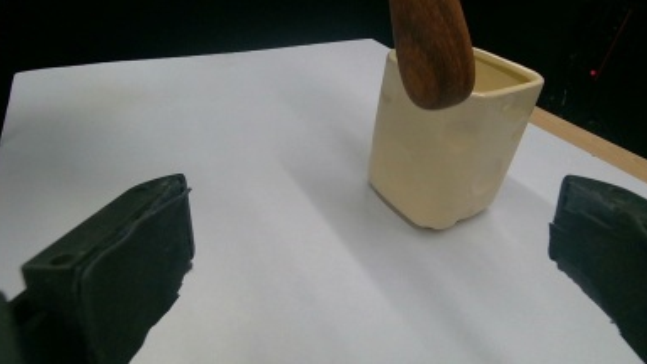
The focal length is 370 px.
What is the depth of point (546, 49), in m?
1.420
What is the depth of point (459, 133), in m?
0.209
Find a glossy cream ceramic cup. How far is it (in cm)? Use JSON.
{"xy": [443, 149], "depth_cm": 21.6}
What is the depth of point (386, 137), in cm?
25.3
